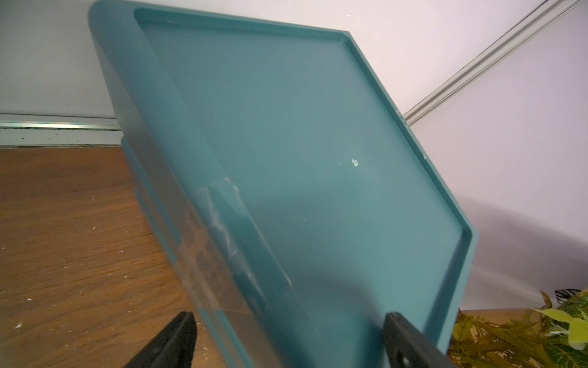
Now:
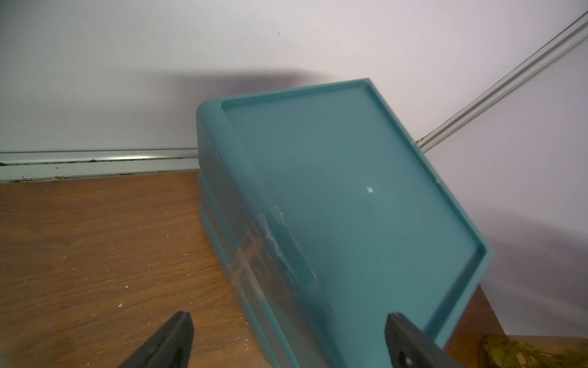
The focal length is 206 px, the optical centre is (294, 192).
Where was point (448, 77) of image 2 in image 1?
[422, 57]
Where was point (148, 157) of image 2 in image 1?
[65, 127]
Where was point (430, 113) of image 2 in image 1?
[401, 97]
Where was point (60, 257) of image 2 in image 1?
out of view
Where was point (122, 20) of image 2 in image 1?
out of view
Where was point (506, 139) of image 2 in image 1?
[468, 126]
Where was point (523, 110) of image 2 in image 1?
[484, 98]
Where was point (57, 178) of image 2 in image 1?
out of view
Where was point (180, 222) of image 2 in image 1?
[114, 211]
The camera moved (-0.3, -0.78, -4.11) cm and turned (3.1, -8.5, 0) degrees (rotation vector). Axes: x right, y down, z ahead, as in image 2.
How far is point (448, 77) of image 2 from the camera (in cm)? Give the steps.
In image 1: (422, 57)
Lens distortion: small, but non-square pixels can throw off triangulation
Estimated depth ~ 41.2 cm
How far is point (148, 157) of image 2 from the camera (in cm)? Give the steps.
In image 1: (65, 127)
Lens distortion: small
With the camera's turn undone = (65, 127) rotated by (-3.1, 8.5, 0) degrees = (126, 147)
Parallax in x = 126 - 148 = -22 px
Pixels from centre = 126 - 294 = -168 px
Depth = (focal length * move right - pixels from centre * move ahead) / parallax = (206 * (-0.3) - (-168) * (-4.11)) / (-22) = (-61.8 - 690.48) / (-22) = -752.28 / (-22) = 34.2 cm
